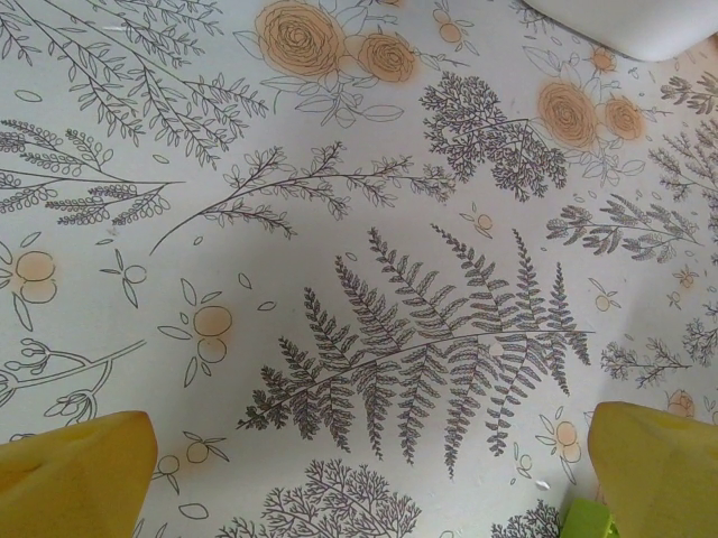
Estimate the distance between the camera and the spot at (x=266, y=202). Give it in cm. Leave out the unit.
17.0
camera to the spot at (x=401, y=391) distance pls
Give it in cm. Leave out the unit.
17.0
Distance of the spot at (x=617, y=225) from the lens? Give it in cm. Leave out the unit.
22.9
